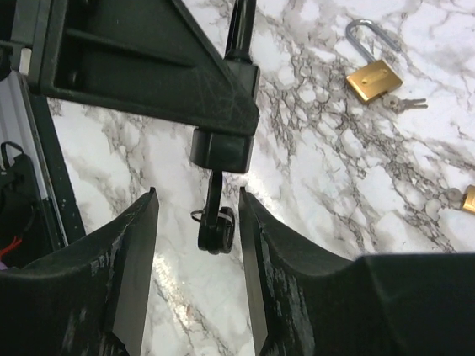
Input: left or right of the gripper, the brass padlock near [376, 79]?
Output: right
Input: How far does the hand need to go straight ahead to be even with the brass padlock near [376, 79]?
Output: 27.6cm
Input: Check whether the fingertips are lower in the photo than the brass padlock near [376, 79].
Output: yes
